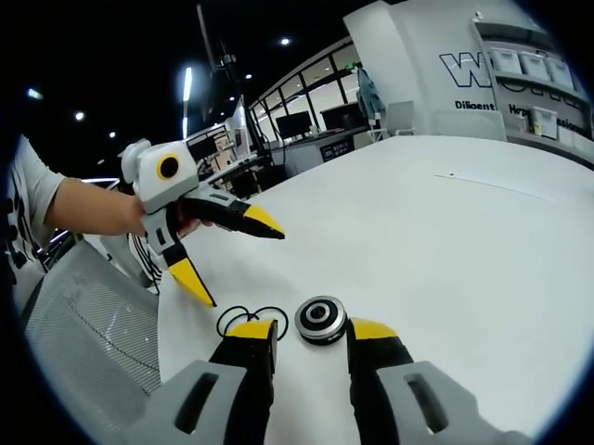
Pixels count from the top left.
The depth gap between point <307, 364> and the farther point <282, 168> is 2476 mm.
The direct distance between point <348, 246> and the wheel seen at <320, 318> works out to 122 mm.
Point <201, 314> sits 208 mm from the camera.
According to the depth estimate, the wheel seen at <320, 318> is 142 mm from the camera.
